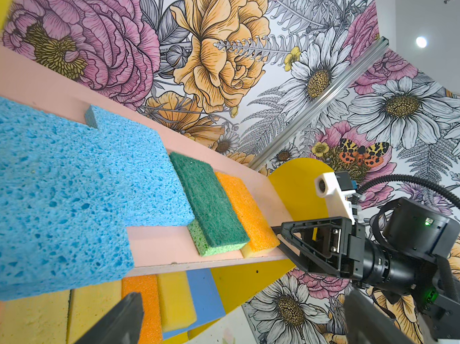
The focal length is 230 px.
**Question:** Moving from the orange sponge @ (142, 284) to the green sponge @ (218, 233), does the horizontal pixel coordinate increase?
**Answer:** Yes

**Question:** Held up as a printed transparency and seen from its printed side, which side of the blue sponge @ (45, 190) would the green sponge @ (218, 233) be on, right or left?
**Answer:** Right

**Question:** In a camera frame with z pointing forward, is the z-offset from the green sponge @ (218, 233) to the orange sponge @ (142, 284) positive or negative?
**Answer:** Positive

**Question:** To touch the blue sponge @ (45, 190), would the camera have to travel farther than the green sponge @ (218, 233) is from it?
**Answer:** No

**Question:** Suppose you skip the orange sponge @ (142, 284) except when it is nearer the camera than the blue sponge @ (45, 190). Do you skip the orange sponge @ (142, 284)?
**Answer:** Yes

**Question:** With y measured downward from the top of the image, whose center has the higher y number, the blue sponge @ (45, 190) or the orange sponge @ (142, 284)?
**Answer:** The orange sponge

